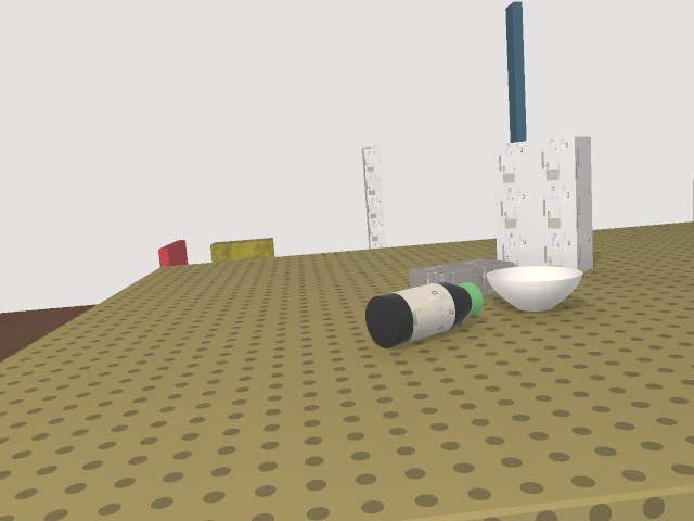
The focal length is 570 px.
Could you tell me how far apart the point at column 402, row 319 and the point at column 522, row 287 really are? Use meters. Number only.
0.14

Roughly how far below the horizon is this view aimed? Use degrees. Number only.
8

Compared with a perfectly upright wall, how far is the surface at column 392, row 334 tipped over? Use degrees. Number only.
1

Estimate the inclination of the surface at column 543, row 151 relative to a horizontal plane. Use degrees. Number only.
90

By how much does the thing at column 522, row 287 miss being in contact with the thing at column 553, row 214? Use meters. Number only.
0.14

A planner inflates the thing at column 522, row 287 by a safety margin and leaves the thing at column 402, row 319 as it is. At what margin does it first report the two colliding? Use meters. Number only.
0.03

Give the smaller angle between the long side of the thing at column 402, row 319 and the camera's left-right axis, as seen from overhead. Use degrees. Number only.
37

